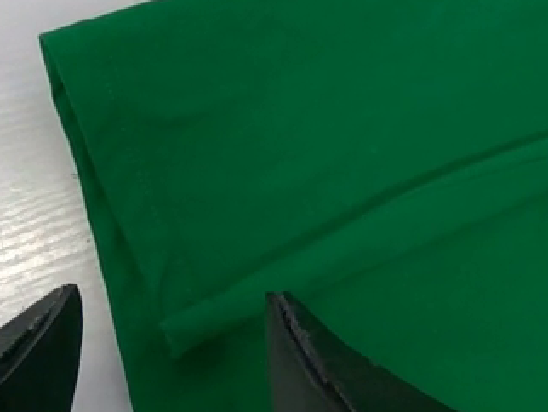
range to the spot at pixel 237,208	26 cm
real distance the spot at pixel 412,394 to the spot at pixel 363,22	22 cm
the spot at pixel 412,394 depth from viewpoint	9 cm
measured depth of the spot at pixel 451,41	30 cm
the spot at pixel 363,22 distance to camera	29 cm
the spot at pixel 205,242 camera range	26 cm
